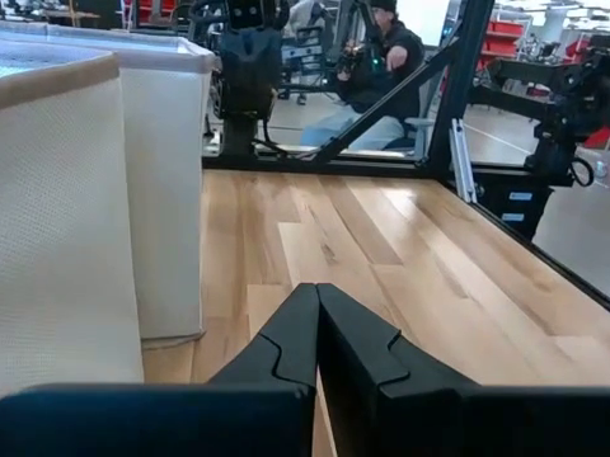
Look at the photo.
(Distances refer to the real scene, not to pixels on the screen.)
Prompt: Pixel x=339, y=262 to pixel x=55, y=272, how far?
Response: My estimate is 0.344 m.

Prompt: So how far away from us is pixel x=38, y=199 in this picture?
Response: I'd estimate 0.135 m.

Prompt: How much distance lies between pixel x=38, y=199 and pixel x=338, y=172, point to point?
Response: ~0.649 m

Prompt: At what distance from the camera does pixel x=338, y=172 appear?
Response: Estimated at 0.760 m.

Prompt: Let me know the depth of pixel x=339, y=262.
Response: Looks like 0.464 m.

Prompt: please estimate depth for pixel x=107, y=166
Response: 0.183 m or so.

Prompt: Depth to pixel x=510, y=362, please.
Response: Its depth is about 0.347 m.

